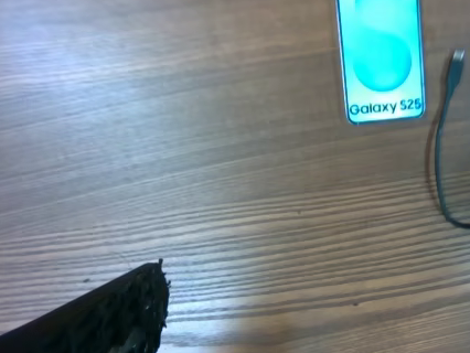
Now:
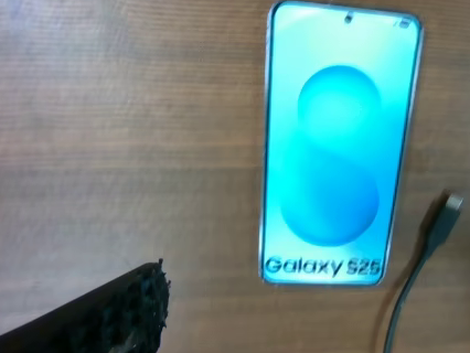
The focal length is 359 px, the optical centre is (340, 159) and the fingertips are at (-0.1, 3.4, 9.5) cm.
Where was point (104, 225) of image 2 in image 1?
[251, 100]
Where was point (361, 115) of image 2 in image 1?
[391, 6]
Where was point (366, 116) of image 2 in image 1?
[394, 6]
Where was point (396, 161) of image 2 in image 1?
[417, 31]
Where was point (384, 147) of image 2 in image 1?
[408, 23]
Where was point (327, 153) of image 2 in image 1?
[376, 32]
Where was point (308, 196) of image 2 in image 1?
[369, 60]
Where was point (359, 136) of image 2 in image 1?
[392, 19]
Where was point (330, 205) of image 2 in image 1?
[383, 64]
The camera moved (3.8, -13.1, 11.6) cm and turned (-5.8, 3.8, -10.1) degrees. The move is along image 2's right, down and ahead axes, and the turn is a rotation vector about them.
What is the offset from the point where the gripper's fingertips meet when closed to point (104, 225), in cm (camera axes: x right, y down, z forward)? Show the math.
In image 1: (251, 100)
Lens distortion: small
Corrected for the turn = (251, 100) rotated by (5.8, -3.8, 10.1) degrees = (238, 43)
Shift in y = 43 - 225 = -182 px
Pixels from centre = 43 - 159 = -116 px
Depth = (focal length * move down - pixels from centre * move ahead) / shift = (359 * (-13.1) - (-116) * 11.6) / (-182) = (-4702.9 - (-1345.6)) / (-182) = -3357.3 / (-182) = 18.4 cm
Right of the camera ~ -12.3 cm
Down from the camera ~ 3.4 cm
Offset = (right, down, depth) - fingertips = (-12.3, 3.4, 18.4) - (-0.1, 3.4, 9.5) = (-12.2, 0.0, 8.9) cm
Would closing now pinch that exact spot? no
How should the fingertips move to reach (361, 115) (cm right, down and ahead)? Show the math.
In image 1: (391, 6)
Lens distortion: small
Corrected for the turn = (391, 6) rotated by (5.8, -3.8, 10.1) degrees = (399, -27)
Shift in y = -27 - 115 = -142 px
Pixels from centre = -27 - 159 = -186 px
Depth = (focal length * move down - pixels from centre * move ahead) / shift = (359 * (-13.1) - (-186) * 11.6) / (-142) = (-4702.9 - (-2157.6)) / (-142) = -2545.3 / (-142) = 17.9 cm
Right of the camera = (x - centre x) * depth / focal length = (361 - 340) * 17.9 / 359 = 1.0 cm
Down from the camera = (y - centre y) * depth / focal length = (115 - 159) * 17.9 / 359 = -2.2 cm
Offset = (right, down, depth) - fingertips = (1.0, -2.2, 17.9) - (-0.1, 3.4, 9.5) = (1.1, -5.6, 8.4) cm
Would closing now pinch that exact spot? no
